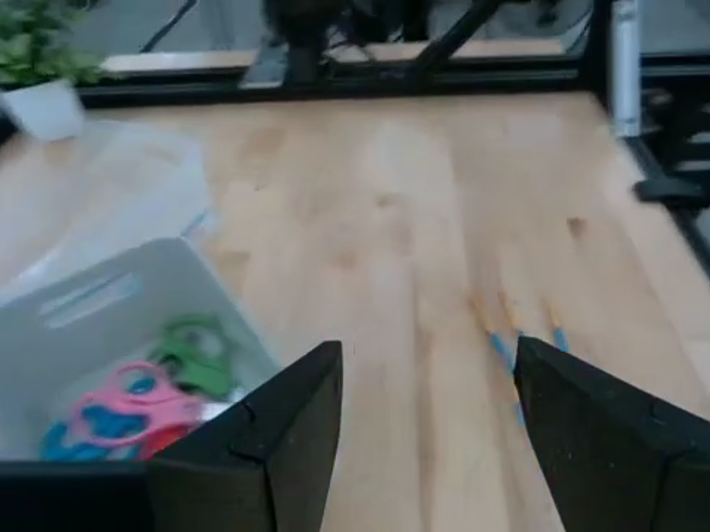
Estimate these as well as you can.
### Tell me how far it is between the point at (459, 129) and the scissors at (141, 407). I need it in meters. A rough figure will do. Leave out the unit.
0.43

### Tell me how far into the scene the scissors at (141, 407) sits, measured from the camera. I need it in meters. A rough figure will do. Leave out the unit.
0.30

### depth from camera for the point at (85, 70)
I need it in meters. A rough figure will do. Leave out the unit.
0.55

